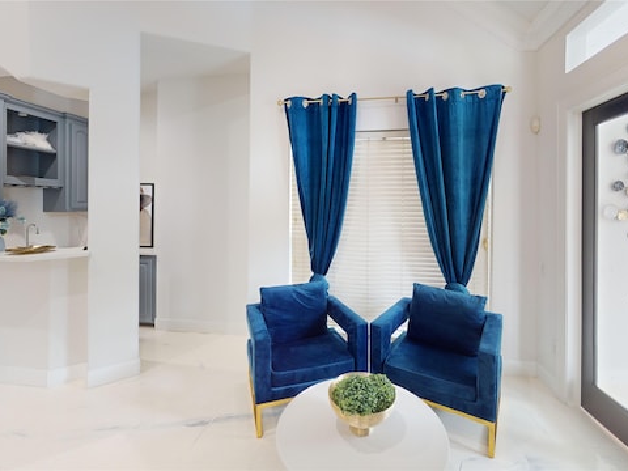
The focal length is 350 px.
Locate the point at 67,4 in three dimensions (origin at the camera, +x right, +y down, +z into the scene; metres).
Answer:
(-1.78, -1.68, 2.62)

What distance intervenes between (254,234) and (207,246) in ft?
3.25

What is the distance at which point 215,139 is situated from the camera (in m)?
3.94

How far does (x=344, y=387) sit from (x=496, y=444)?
1.25 meters

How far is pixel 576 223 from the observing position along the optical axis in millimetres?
2375

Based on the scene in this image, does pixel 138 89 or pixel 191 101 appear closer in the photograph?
pixel 138 89

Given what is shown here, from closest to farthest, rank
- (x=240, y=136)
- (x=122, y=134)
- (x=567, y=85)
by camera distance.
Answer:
1. (x=567, y=85)
2. (x=122, y=134)
3. (x=240, y=136)

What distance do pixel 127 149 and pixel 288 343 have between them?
78.1 inches

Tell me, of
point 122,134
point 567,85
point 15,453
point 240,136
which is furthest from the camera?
point 240,136

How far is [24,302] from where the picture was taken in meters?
2.81

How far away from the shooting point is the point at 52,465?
1.90 meters

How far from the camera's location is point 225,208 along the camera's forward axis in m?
3.96

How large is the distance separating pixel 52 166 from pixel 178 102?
1.48 meters

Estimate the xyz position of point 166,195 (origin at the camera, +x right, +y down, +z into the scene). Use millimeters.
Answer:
(-1658, -453, 4053)

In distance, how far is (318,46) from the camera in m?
3.15

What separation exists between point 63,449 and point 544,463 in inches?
104

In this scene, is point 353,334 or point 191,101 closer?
point 353,334

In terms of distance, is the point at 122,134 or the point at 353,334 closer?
the point at 353,334

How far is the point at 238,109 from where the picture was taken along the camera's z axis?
12.7 ft

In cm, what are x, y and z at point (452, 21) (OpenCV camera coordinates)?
(119, -183, 294)

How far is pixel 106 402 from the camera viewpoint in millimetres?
2525

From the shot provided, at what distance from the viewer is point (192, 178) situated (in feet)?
13.1

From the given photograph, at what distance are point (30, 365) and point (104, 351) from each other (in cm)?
55
